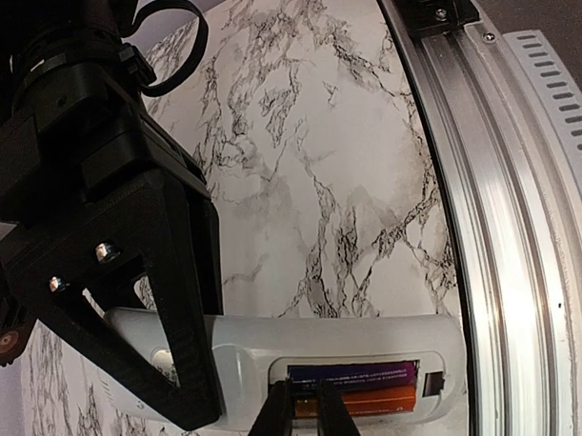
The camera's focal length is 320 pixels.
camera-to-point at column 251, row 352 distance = 95 millimetres.
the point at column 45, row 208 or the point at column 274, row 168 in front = The point at column 45, row 208.
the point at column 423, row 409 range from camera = 94 millimetres.
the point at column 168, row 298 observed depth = 82 millimetres.
